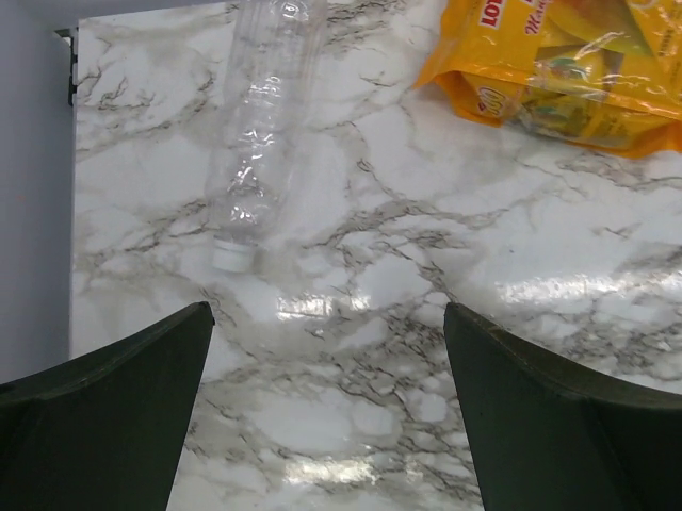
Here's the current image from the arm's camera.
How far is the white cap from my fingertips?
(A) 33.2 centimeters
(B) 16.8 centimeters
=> B
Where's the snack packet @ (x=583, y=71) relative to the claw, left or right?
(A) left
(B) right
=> B
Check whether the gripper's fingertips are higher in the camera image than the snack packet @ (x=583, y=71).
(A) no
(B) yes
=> A
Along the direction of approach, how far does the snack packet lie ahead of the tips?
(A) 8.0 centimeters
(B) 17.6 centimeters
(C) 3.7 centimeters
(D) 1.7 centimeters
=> B
